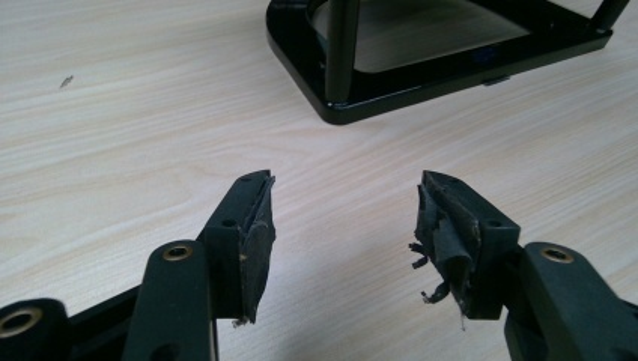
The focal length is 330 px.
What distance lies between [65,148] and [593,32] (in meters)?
0.404

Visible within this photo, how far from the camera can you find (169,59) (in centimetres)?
26.3

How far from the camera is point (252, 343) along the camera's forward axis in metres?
0.125

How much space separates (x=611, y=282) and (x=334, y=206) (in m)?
0.127

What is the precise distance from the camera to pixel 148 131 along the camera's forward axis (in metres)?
0.205

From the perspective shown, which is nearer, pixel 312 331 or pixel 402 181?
pixel 312 331

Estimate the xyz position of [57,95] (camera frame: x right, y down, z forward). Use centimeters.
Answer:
(-18.4, -6.0, 22.9)

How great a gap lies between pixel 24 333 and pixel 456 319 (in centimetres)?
13.4

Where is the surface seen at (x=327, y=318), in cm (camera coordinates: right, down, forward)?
(0.4, 5.6, 13.1)

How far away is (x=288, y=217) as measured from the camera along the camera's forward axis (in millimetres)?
163

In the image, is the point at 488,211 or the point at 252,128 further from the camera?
the point at 252,128

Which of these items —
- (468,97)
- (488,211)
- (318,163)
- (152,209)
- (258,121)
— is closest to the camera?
(488,211)

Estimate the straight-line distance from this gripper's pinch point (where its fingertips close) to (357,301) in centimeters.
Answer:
5.0

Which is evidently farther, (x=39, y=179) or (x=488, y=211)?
(x=39, y=179)

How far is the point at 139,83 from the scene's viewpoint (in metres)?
0.240

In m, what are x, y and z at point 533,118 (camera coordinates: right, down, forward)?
(0.146, -0.042, 0.219)

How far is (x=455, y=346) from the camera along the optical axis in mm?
125

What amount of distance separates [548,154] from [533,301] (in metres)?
0.171

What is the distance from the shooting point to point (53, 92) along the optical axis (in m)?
0.231

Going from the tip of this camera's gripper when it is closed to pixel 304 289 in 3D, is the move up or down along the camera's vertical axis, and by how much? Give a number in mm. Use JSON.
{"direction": "down", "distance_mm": 40}

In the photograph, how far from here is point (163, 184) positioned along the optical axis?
177 millimetres

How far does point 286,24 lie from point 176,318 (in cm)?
27.0

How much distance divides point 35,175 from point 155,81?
100 millimetres

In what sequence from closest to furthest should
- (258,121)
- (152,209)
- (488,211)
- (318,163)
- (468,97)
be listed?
(488,211) < (152,209) < (318,163) < (258,121) < (468,97)

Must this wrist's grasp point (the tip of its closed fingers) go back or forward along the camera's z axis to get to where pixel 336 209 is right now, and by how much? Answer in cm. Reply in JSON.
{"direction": "forward", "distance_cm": 5.4}

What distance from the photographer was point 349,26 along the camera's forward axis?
170 mm

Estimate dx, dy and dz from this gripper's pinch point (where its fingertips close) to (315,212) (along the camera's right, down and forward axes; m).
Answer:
(-0.012, 0.010, 0.053)
